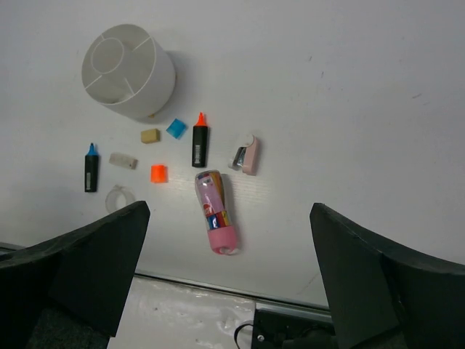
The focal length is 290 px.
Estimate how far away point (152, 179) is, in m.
0.521
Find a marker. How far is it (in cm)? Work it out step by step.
Position in the image: (200, 129)
Edge pixels: (199, 166), (201, 113)
Span in the image = √((201 − 199)² + (166 − 113)²) = 53 px
Real span ≈ 9.8 cm
Distance from the camera = focal length × real span / span in the image = 290 × 9.8 / 53 = 53.6 cm
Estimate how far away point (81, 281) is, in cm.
8.8
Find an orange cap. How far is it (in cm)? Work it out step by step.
Position in the image: (158, 176)
Edge pixels: (158, 164), (158, 182)
Span in the image = 182 − 164 = 18 px
Real span ≈ 3.3 cm
Distance from the camera = focal length × real span / span in the image = 290 × 3.3 / 18 = 53.2 cm
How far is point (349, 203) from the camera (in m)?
0.438
